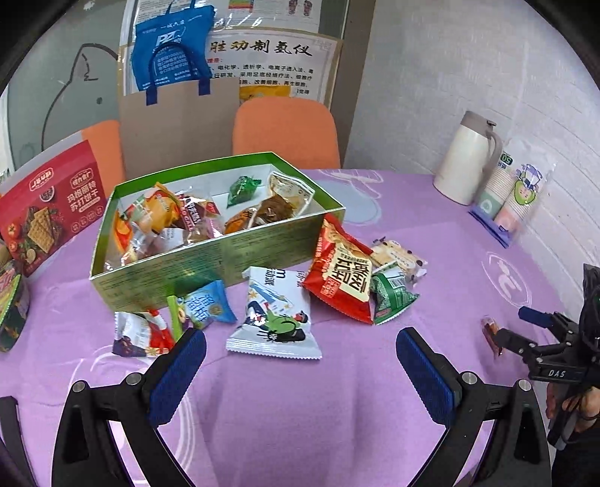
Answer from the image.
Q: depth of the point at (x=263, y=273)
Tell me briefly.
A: The point at (x=263, y=273) lies at roughly 220 millimeters from the camera.
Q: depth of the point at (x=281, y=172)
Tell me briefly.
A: The point at (x=281, y=172) lies at roughly 361 millimeters from the camera.
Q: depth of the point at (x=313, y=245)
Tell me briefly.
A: The point at (x=313, y=245) lies at roughly 269 millimeters from the camera.
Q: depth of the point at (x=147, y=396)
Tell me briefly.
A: The point at (x=147, y=396) lies at roughly 53 millimeters from the camera.
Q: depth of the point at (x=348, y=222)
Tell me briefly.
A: The point at (x=348, y=222) lies at roughly 356 millimeters from the camera.
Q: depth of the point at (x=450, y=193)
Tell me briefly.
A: The point at (x=450, y=193) lies at roughly 507 millimeters from the camera.
